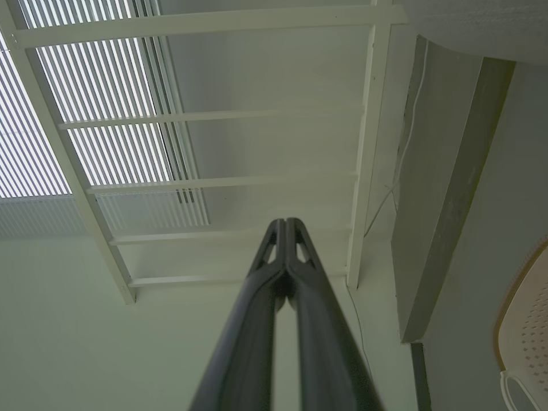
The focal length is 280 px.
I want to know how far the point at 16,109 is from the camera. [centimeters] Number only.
90.4
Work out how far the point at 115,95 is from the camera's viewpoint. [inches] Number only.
30.4
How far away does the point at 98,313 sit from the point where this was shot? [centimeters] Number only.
104.1
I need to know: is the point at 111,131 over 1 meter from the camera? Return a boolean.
False
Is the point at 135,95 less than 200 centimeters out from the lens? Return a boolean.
True
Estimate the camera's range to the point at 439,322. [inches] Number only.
34.6
